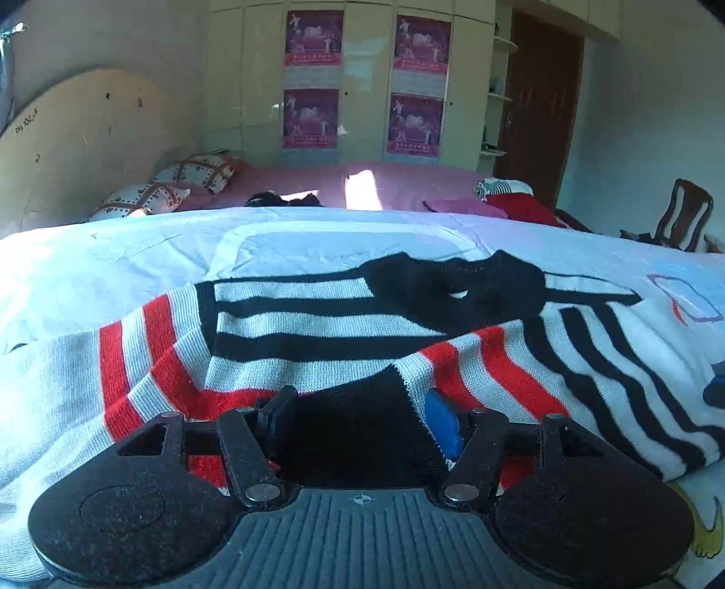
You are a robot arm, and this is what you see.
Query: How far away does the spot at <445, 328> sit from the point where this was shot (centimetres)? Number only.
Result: 21.4
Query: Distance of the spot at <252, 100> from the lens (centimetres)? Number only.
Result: 198.6
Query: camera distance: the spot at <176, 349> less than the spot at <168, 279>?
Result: yes
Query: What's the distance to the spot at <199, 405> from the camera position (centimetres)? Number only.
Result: 14.6
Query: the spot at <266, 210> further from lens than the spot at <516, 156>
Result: no
